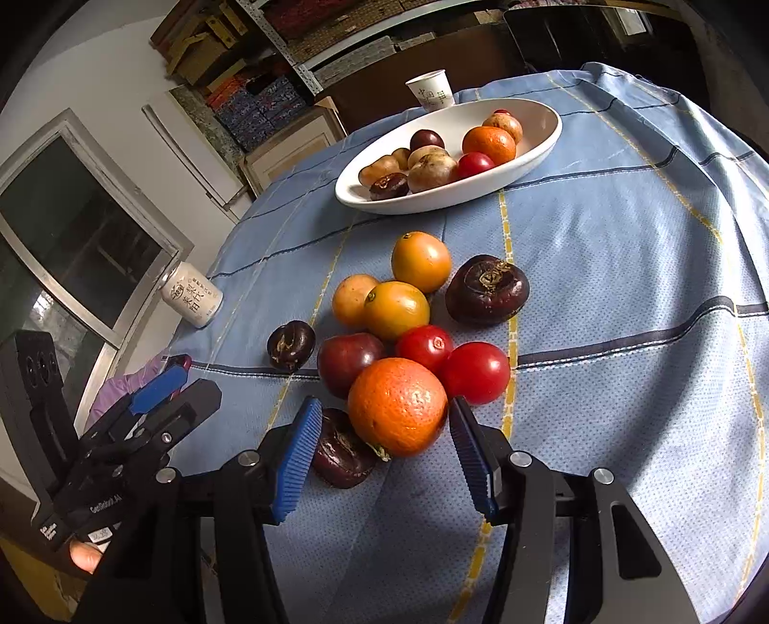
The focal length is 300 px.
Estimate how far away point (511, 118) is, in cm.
22.1
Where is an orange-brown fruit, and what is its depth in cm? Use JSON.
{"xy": [492, 141], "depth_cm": 19.7}
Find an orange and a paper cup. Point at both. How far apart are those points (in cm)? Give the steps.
Orange: pixel (396, 402), depth ≈ 11.5 cm
Paper cup: pixel (431, 87), depth ≈ 36.3 cm
Difference across the image ≈ 42.8 cm
Depth difference = 36.3 − 11.5 = 24.8 cm
Distance = √(difference across the image² + depth difference²) = √(42.8² + 24.8²) = 49.5 cm
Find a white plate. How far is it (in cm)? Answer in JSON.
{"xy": [540, 122], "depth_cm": 22.5}
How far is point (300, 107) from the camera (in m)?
1.165
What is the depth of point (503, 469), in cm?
7.3
